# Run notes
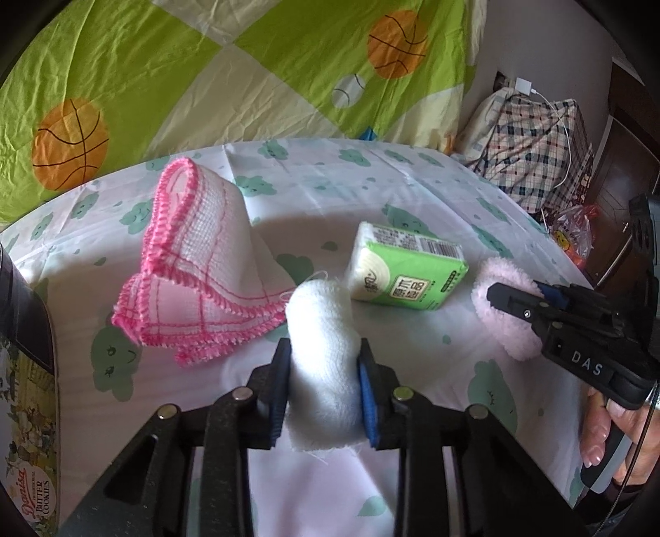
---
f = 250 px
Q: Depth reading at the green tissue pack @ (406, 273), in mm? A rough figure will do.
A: Approximately 138 millimeters.
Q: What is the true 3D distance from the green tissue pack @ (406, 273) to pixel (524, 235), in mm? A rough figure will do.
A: Approximately 313 millimeters.
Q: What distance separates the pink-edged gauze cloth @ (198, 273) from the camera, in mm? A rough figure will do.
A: Approximately 103 millimeters.
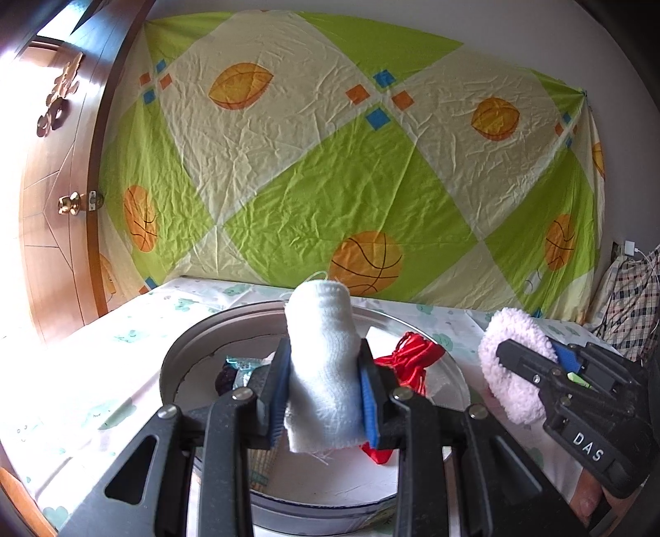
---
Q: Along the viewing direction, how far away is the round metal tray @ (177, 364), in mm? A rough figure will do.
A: Approximately 205 millimeters.
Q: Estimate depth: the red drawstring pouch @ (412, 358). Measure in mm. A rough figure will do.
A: Approximately 205 millimeters.
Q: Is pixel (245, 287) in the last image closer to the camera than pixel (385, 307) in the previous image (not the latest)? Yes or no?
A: No.
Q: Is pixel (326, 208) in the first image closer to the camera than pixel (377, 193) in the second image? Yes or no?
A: Yes.
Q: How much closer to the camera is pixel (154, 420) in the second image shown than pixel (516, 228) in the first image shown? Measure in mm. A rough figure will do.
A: 244 millimeters.
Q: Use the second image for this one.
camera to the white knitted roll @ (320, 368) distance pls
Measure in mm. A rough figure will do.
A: Approximately 93 millimeters.
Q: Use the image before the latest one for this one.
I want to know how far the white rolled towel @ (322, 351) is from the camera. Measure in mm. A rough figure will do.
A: Approximately 97 millimeters.
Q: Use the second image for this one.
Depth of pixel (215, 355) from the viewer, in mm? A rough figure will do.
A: Approximately 267 millimeters.
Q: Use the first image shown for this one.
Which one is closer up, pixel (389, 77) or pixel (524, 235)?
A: Pixel (524, 235).
